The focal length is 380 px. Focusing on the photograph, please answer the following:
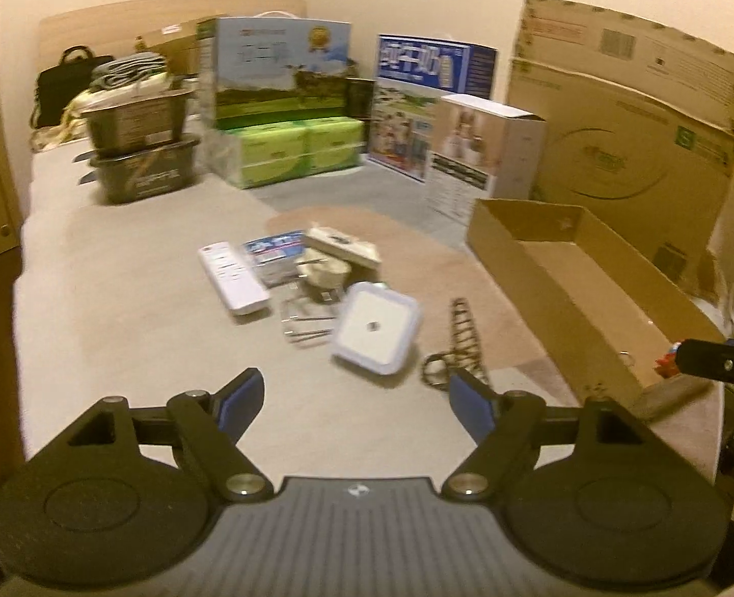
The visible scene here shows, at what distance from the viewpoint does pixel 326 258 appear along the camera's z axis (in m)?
0.380

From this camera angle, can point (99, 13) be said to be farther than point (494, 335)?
Yes

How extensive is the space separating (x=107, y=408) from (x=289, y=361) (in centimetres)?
23.8

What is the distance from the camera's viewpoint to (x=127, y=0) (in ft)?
3.178

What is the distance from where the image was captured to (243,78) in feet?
1.776

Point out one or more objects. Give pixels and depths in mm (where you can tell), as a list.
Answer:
- flat box (343,247)
- metal spring rack (465,337)
- white carton (485,158): 492 mm
- white remote (233,278): 371 mm
- square white lidded box (376,329): 303 mm
- shallow cardboard tray (531,275): 368 mm

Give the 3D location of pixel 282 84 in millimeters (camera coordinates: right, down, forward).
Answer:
(-150, -380, 592)

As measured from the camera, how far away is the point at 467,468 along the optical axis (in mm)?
66

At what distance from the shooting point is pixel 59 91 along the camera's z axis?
90.9 centimetres

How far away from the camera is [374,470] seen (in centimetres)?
24.2

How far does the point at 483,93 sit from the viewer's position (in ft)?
1.897

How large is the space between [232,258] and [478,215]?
12.17 inches

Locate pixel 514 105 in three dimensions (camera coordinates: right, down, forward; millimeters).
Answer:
(251, -322, 549)

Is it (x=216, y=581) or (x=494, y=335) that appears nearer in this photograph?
(x=216, y=581)

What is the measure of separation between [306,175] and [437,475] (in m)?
0.570

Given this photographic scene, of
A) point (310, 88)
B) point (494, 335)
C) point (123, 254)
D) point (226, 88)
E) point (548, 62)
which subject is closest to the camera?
point (494, 335)

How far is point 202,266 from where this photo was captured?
1.350 feet

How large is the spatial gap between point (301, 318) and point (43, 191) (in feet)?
2.302
